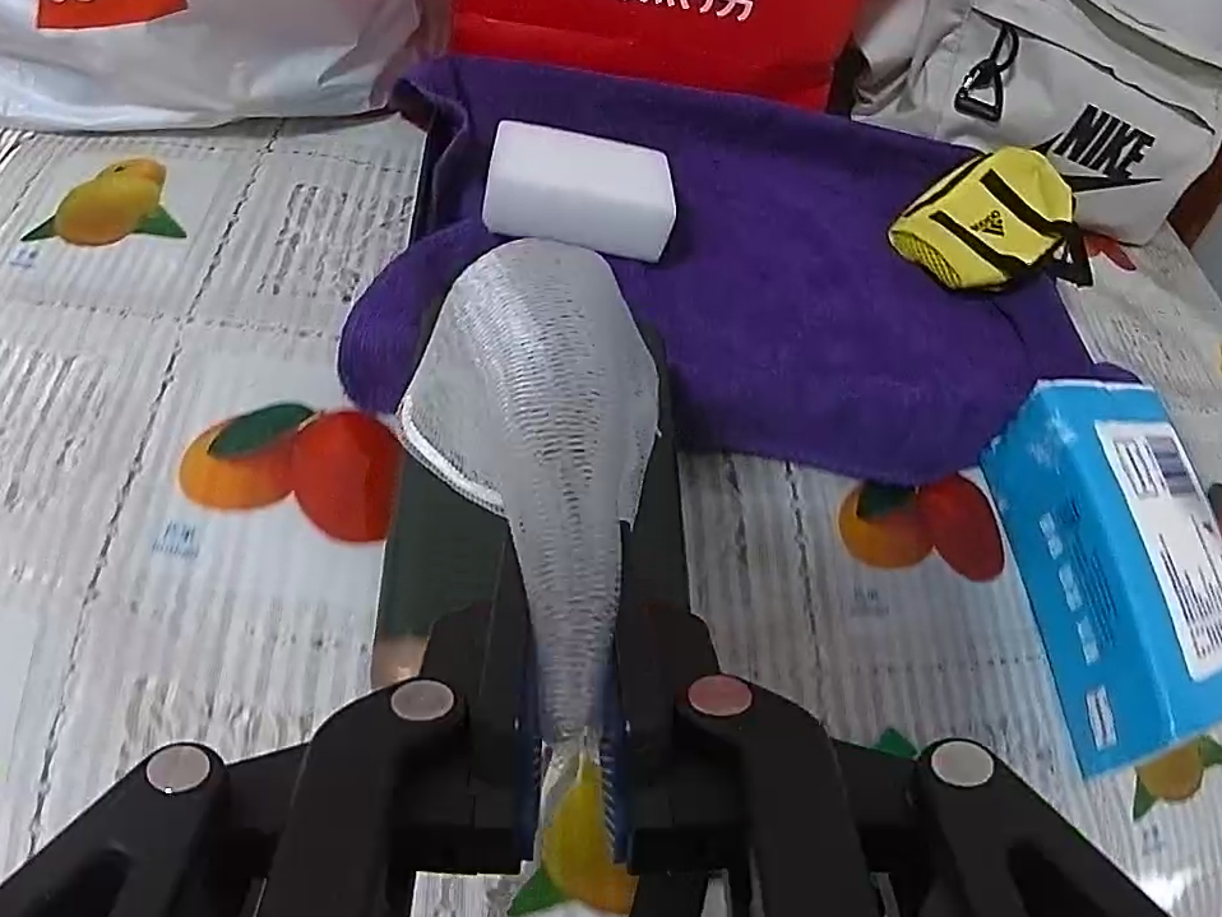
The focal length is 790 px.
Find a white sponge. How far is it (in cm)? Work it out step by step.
Pixel: (570, 189)
Endpoints: (489, 174), (675, 208)
Size in the image = √((675 − 489)² + (208 − 174)²) = 189 px
Physical size ≈ 8.0 cm
Depth = focal length × physical size ÷ size in the image = 790 × 8.0 ÷ 189 = 33.4 cm
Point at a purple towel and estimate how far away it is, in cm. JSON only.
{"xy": [811, 343], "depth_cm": 34.0}
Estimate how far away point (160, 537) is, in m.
0.23
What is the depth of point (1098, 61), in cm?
39.8
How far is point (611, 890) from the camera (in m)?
0.19
